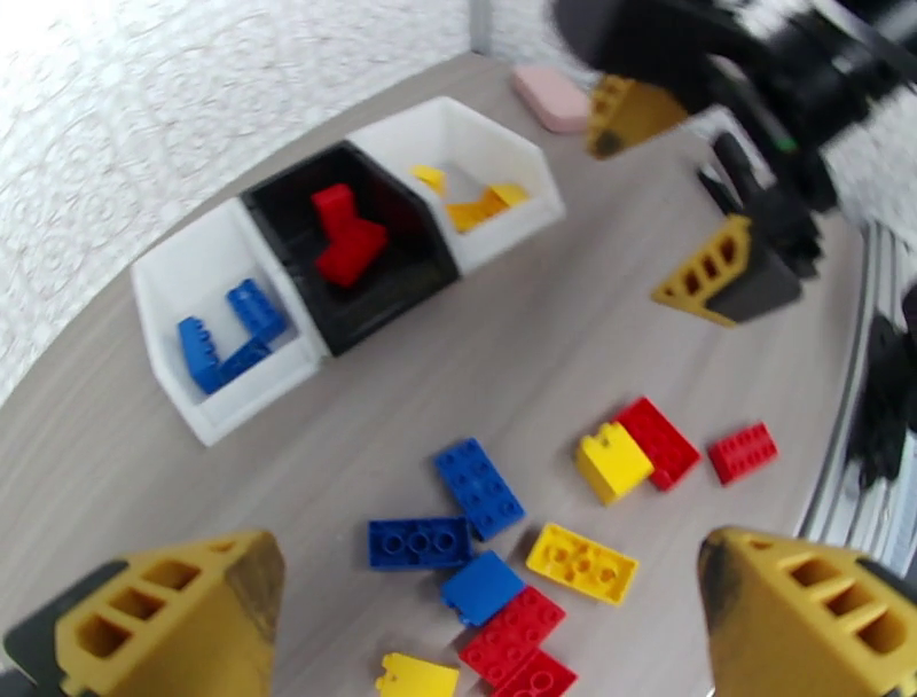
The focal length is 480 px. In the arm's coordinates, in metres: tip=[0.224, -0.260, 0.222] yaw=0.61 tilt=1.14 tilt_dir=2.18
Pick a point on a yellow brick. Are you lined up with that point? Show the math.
Yellow brick: pixel (414, 679)
Where the gripper would land if it went straight down: (487, 616)
Gap right in the picture ≈ -0.042 m
Gap up in the picture ≈ -0.040 m
Picture right, in the arm's axes = (cos(yaw), sin(yaw)) = (cos(0.61), sin(0.61)) = (0.820, 0.573)
Picture up, in the arm's axes = (-sin(yaw), cos(yaw)) = (-0.573, 0.820)
Move = gap right · picture right + gap up · picture up = -0.042 · (0.820, 0.573) + (-0.040) · (-0.573, 0.820) = (-0.012, -0.057) m
New position = tip + move = (0.224, -0.260) + (-0.012, -0.057) = (0.212, -0.317) m
Length of the move = √((-0.012)² + (-0.057)²) = 0.058 m
Lined up (within 0.02 m)? 0.058 ≥ 0.02, so no
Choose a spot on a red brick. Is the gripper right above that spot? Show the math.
Red brick: pixel (540, 675)
Where the gripper would land if it went straight down: (487, 616)
Gap right in the picture ≈ 0.030 m
Gap up in the picture ≈ -0.039 m
Picture right, in the arm's axes = (cos(yaw), sin(yaw)) = (cos(0.61), sin(0.61)) = (0.820, 0.573)
Picture up, in the arm's axes = (-sin(yaw), cos(yaw)) = (-0.573, 0.820)
Move = gap right · picture right + gap up · picture up = 0.030 · (0.820, 0.573) + (-0.039) · (-0.573, 0.820) = (0.047, -0.015) m
New position = tip + move = (0.224, -0.260) + (0.047, -0.015) = (0.271, -0.275) m
Length of the move = √(0.047² + (-0.015)²) = 0.049 m
Lined up (within 0.02 m)? 0.049 ≥ 0.02, so no
